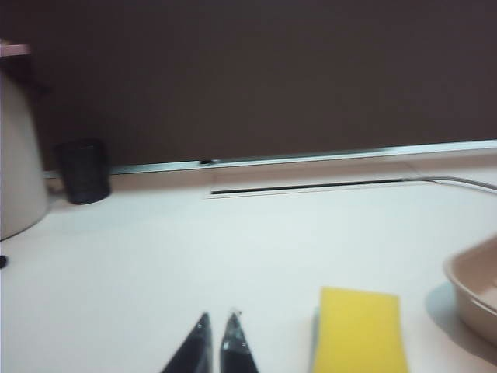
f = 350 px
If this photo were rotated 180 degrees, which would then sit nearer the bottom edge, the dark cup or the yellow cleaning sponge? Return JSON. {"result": "the dark cup"}
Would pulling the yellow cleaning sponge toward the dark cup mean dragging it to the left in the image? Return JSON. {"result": "yes"}
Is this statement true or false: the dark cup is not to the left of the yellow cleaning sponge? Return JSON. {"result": "false"}
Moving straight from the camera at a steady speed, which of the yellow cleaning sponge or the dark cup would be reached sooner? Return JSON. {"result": "the yellow cleaning sponge"}
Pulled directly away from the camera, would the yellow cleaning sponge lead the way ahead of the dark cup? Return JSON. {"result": "no"}
